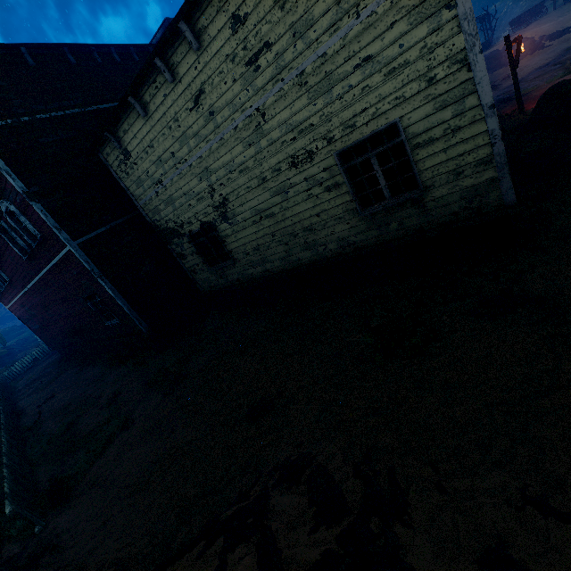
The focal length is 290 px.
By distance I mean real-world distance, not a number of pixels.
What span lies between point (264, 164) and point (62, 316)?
572 inches

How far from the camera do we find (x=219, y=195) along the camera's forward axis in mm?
8266

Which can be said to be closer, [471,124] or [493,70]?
[471,124]

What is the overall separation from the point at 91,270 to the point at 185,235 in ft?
11.7

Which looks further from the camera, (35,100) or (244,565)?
(35,100)

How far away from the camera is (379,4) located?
14.9 feet

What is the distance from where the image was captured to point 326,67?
533 cm

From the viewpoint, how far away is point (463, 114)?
486 centimetres

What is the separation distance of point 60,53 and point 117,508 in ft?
48.2

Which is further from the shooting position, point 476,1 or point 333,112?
point 476,1

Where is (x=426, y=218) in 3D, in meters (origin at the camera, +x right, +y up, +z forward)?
(3.00, 1.44, 6.09)

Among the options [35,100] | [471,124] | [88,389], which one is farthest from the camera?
[88,389]

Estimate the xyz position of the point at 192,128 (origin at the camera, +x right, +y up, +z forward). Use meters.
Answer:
(-2.41, 4.05, 7.39)

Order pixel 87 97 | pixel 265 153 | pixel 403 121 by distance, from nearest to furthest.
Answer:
pixel 403 121
pixel 265 153
pixel 87 97

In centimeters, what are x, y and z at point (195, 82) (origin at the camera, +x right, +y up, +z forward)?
(-208, 471, 663)

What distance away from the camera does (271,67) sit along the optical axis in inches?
226

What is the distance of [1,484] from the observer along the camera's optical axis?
29.0ft

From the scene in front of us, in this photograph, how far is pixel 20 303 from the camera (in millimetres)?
17375

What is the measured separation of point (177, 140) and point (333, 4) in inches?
193

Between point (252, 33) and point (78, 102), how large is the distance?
29.6 ft

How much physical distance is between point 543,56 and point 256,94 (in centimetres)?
3276

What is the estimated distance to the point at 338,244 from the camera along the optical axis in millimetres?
7430

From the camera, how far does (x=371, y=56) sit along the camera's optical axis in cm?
495
